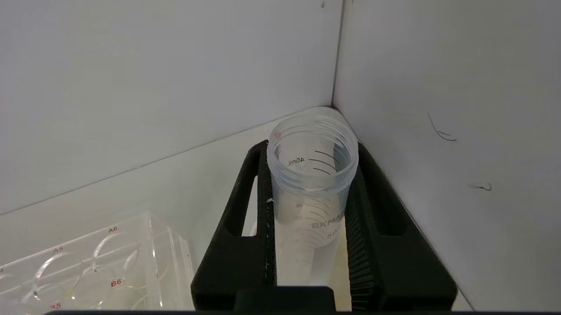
### quick check: the surface at x=318, y=187 or the surface at x=116, y=266 closer to cam?
The surface at x=318, y=187 is the nearer one.

### How far would I have to move to get from the surface at x=202, y=136 to the surface at x=204, y=137 in a straight line?
Just about 0.3 centimetres.

### distance from camera to the surface at x=204, y=137?
Roughly 30.6 centimetres from the viewpoint.

### Depth difference? the surface at x=202, y=136 vs. the surface at x=196, y=262.
5.3 centimetres, approximately.

### Depth estimate for the surface at x=487, y=49, please.
Around 13.4 centimetres.

### How much distance lies between the surface at x=116, y=266 and the surface at x=487, y=49, point to point?
~25.4 centimetres

### Camera distance of the surface at x=83, y=176?
Estimated at 28.3 centimetres.

